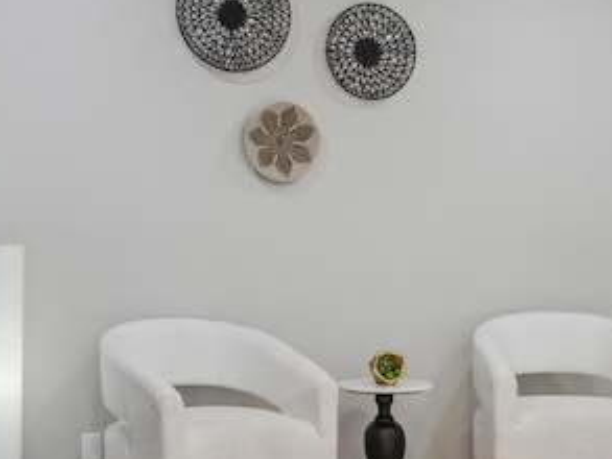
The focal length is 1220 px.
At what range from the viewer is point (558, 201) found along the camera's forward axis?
5.20 m

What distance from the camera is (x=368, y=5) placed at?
4.92 m

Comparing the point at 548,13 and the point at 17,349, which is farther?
the point at 548,13

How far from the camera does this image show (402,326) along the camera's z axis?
493 centimetres

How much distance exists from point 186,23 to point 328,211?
36.1 inches

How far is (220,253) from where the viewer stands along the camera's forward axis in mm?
4696

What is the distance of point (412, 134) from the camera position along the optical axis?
498 centimetres

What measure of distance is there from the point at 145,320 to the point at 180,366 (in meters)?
0.24

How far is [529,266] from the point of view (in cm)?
514

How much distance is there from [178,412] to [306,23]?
1.75m

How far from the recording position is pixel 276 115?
4.76 metres

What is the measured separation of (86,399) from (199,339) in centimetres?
49

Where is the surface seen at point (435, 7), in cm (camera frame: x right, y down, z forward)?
(53, -91, 504)

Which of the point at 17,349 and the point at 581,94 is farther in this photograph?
the point at 581,94

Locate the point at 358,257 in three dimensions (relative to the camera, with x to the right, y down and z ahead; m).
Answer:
(0.21, 0.11, 4.89)

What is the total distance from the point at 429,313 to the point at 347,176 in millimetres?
655

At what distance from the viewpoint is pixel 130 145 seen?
4594 millimetres

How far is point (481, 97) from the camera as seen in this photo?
510 cm

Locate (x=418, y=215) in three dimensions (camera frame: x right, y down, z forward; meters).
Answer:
(0.46, -0.05, 4.98)

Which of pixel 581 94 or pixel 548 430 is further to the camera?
pixel 581 94

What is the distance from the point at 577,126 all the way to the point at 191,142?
170 centimetres
